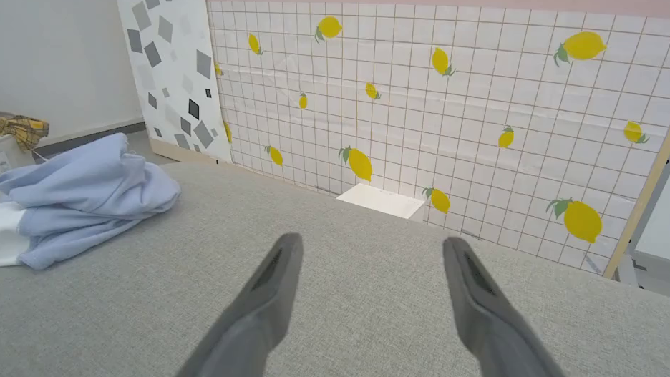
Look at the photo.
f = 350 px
**Is the spot at pixel (133, 114) at less than 450 centimetres from the camera? (yes/no)**
Yes

**From where this photo was taken, how far away is the spot at pixel (512, 353) (centimetres)? Number only.**
6.5

**How far into the scene is the spot at pixel (136, 162), counting from the camera (centimetres)? Number only.**
40.1

